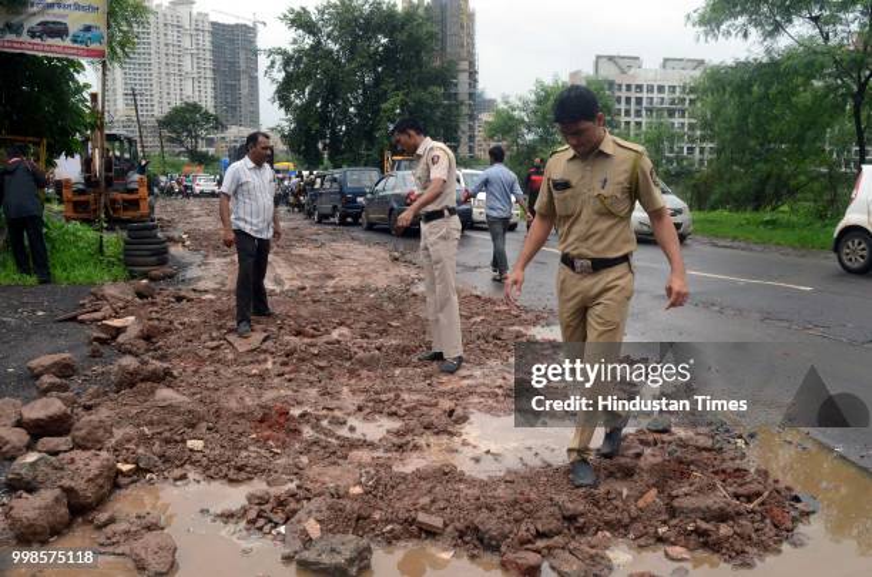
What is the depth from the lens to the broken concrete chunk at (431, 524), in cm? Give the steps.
Edges: (415, 519), (445, 526)
True size across the line of sight ≈ 13.9 cm
Apparent size = √((445 - 415)² + (526 - 519)²) = 31 px
Focal length ≈ 740 px
Depth = focal length · true size / apparent size = 740 · 13.9 / 31 = 331.8 cm
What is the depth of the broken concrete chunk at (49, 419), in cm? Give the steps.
Edges: (20, 416), (72, 416)
True size across the line of sight ≈ 30.1 cm
Apparent size = 72 - 20 = 52 px
Depth = focal length · true size / apparent size = 740 · 30.1 / 52 = 428.3 cm
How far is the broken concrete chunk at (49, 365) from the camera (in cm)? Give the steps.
Edges: (26, 366), (77, 365)
True size across the line of sight ≈ 37.7 cm
Apparent size = √((77 - 26)² + (366 - 365)²) = 51 px
Depth = focal length · true size / apparent size = 740 · 37.7 / 51 = 547.0 cm
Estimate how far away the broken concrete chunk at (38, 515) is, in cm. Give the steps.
Edges: (6, 515), (71, 516)
True size across the line of sight ≈ 28.9 cm
Apparent size = √((71 - 6)² + (516 - 515)²) = 65 px
Depth = focal length · true size / apparent size = 740 · 28.9 / 65 = 329.0 cm
